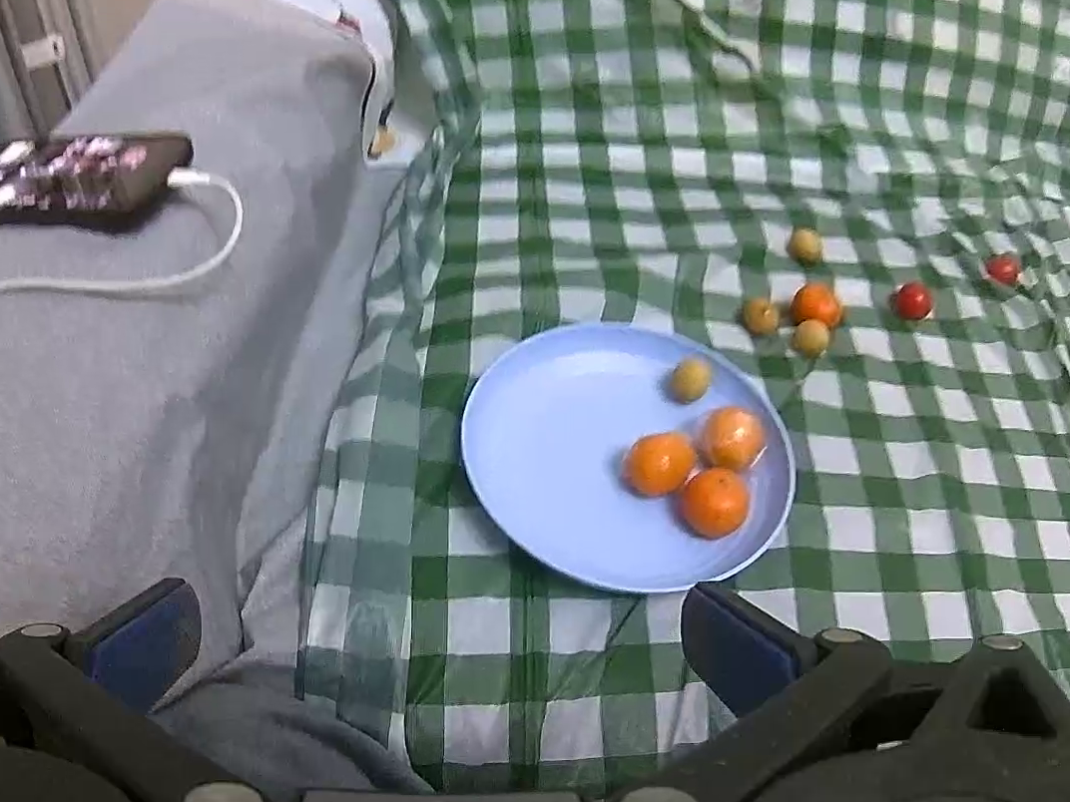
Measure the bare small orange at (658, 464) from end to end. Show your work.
Physical size ≈ 4.3 cm
Edges: (622, 473), (695, 455)
Apparent size = √((695 − 622)² + (473 − 455)²) = 75 px
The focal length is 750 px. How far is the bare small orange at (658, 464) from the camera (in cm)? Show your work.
Depth = focal length × physical size / apparent size = 750 × 4.3 / 75 = 43.0 cm
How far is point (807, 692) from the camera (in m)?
0.077
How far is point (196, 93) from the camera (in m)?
0.436
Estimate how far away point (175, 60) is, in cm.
45.7
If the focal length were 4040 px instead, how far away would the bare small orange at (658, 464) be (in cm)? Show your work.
Depth = focal length × physical size / apparent size = 4040 × 4.3 / 75 = 231.6 cm
